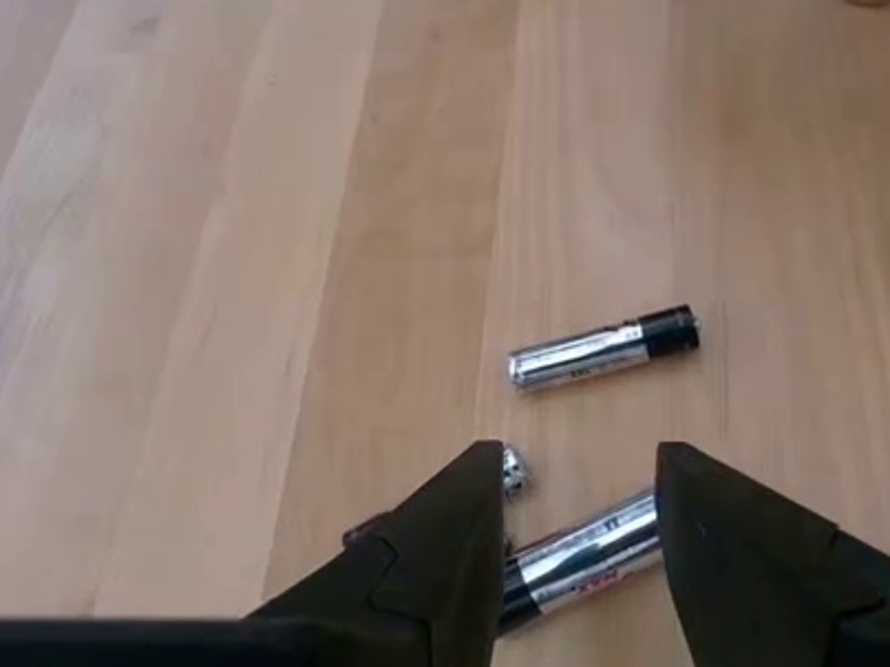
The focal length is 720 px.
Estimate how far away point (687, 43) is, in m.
0.20
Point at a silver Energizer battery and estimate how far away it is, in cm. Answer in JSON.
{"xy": [621, 345], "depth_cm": 15.8}
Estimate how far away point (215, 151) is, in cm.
22.8
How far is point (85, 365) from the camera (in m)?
0.20
